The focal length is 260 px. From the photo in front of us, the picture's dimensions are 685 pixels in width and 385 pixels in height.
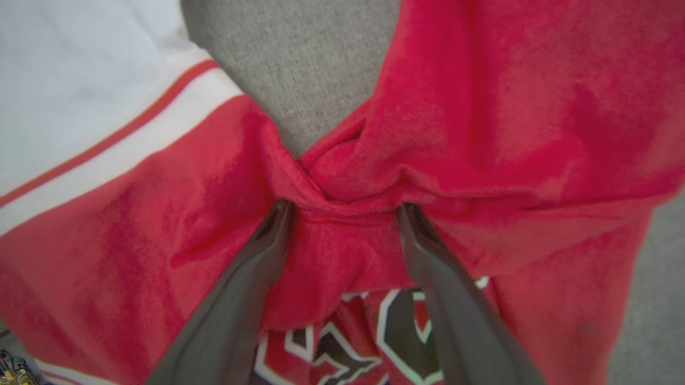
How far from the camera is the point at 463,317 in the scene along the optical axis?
0.062 meters

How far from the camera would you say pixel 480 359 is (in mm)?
55

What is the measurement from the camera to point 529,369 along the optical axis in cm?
5.0

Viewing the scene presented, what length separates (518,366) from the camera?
51 mm

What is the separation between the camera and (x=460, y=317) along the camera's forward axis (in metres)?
0.062

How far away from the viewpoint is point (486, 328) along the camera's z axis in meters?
0.058

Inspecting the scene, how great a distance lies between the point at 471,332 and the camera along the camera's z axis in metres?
0.059
